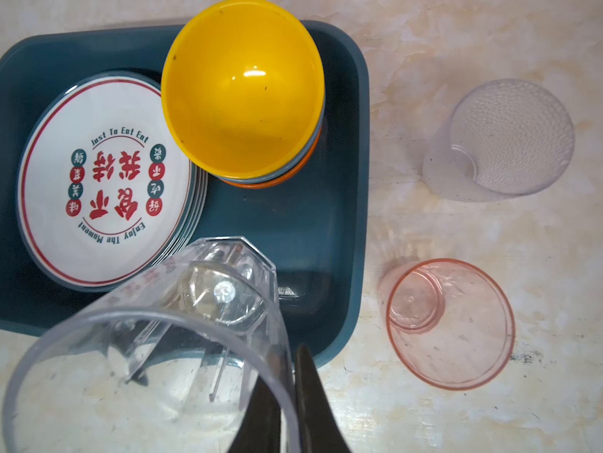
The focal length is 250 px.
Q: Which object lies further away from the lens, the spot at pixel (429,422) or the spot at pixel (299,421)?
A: The spot at pixel (429,422)
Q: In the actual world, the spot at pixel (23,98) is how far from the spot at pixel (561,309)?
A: Roughly 537 millimeters
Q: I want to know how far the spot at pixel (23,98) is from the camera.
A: Roughly 237 millimeters
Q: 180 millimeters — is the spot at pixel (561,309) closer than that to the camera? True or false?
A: False
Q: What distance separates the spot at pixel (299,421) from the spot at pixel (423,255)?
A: Roughly 213 millimeters
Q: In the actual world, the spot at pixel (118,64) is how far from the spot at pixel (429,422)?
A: Roughly 430 millimeters
